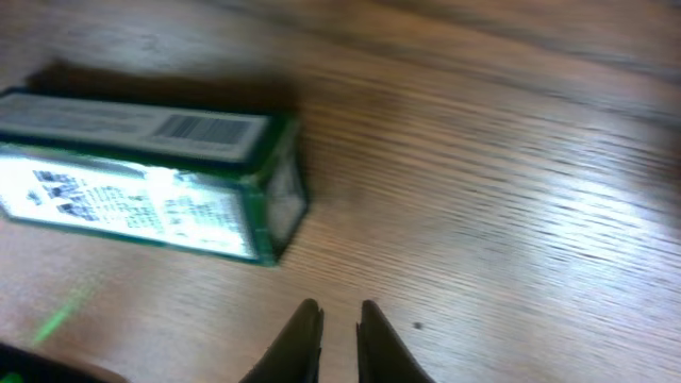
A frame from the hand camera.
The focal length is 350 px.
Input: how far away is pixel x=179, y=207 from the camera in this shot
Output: approximately 8.5cm
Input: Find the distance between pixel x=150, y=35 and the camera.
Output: approximately 8.8cm
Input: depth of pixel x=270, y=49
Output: approximately 8.3cm
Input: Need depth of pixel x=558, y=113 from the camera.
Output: approximately 7.5cm
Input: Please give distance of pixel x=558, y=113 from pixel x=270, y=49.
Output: approximately 6.7cm
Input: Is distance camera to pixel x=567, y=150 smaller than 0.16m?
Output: yes
